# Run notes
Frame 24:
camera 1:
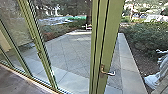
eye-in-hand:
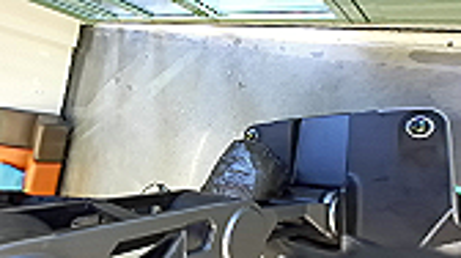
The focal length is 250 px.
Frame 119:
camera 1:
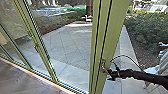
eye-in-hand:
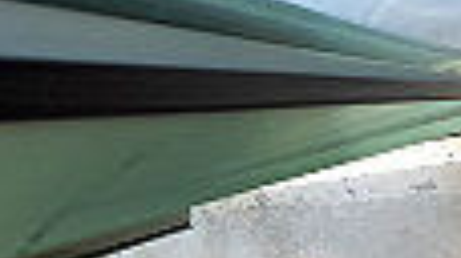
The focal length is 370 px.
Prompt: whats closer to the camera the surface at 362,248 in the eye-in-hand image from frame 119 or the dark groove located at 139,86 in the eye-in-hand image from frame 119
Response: The dark groove located at 139,86 in the eye-in-hand image from frame 119.

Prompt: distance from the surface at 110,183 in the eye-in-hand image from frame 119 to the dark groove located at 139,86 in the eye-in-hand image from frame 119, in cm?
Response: About 4 cm.

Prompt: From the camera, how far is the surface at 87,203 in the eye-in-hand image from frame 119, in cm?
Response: About 14 cm.

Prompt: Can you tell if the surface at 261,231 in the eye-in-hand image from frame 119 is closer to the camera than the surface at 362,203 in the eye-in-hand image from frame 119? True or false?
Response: False.

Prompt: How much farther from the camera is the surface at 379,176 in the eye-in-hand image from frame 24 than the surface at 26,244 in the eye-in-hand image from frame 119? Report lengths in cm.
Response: 54 cm.

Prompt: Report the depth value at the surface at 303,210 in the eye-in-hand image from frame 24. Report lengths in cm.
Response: About 61 cm.

